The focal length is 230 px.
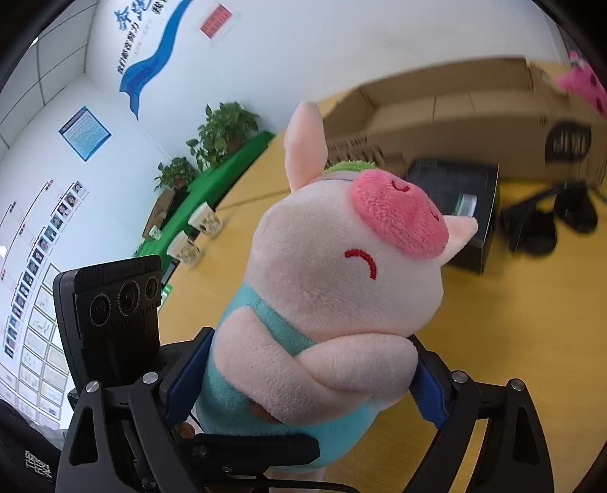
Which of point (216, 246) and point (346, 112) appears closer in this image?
point (346, 112)

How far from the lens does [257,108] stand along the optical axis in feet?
3.611

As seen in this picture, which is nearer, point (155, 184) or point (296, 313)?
point (296, 313)

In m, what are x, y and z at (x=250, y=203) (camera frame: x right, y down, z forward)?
(-0.122, -0.137, 0.513)

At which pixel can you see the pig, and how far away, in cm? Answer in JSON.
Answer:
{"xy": [341, 288], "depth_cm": 7.5}

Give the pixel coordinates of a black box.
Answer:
[455, 197]

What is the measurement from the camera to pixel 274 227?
7.8 centimetres

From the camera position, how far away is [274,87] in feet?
3.094

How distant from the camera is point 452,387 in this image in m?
0.062

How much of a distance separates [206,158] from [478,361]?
4.819 feet

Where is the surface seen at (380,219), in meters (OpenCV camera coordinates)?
(0.026, -0.015, 0.074)

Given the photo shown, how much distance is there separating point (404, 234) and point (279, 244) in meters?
0.043

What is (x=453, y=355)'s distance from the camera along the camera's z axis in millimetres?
117

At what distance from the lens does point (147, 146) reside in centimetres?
168.7

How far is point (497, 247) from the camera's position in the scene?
137mm

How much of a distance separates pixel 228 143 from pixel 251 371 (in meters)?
1.374

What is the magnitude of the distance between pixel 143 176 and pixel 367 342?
241.2 cm

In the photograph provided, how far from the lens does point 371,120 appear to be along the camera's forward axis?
1.440 ft

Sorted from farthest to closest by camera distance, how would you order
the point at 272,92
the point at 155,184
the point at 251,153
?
the point at 155,184, the point at 251,153, the point at 272,92
